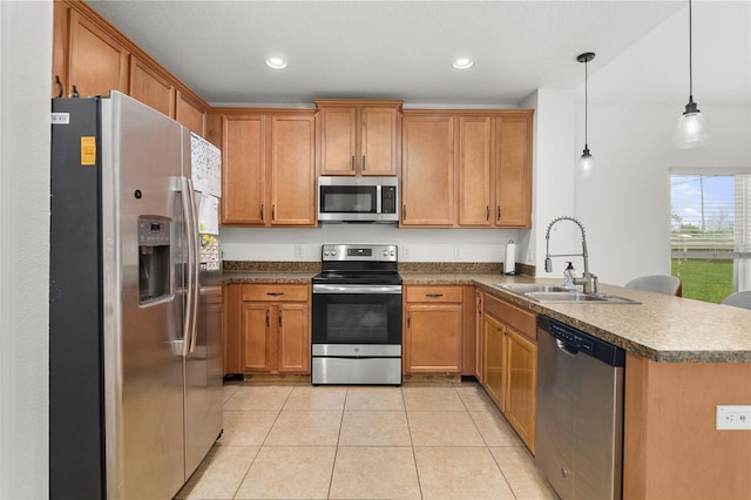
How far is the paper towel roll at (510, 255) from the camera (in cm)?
368.6
